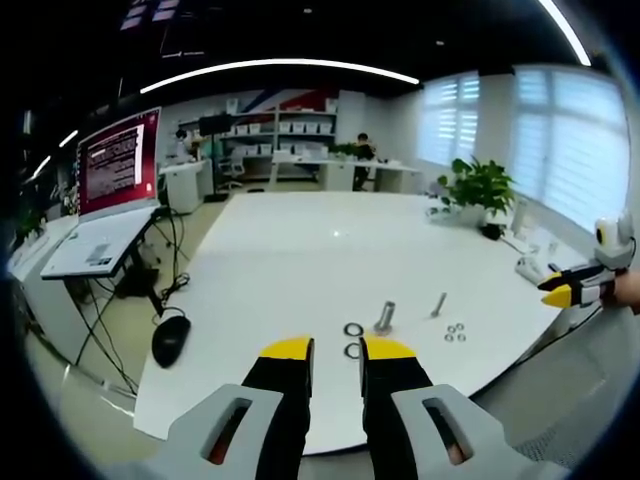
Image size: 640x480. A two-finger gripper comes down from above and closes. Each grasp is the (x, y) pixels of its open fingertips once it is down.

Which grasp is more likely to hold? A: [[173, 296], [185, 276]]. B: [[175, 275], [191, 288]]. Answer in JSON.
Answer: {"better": "B", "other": "finger_hits_object"}

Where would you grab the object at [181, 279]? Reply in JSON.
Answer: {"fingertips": [[166, 289], [193, 282]]}

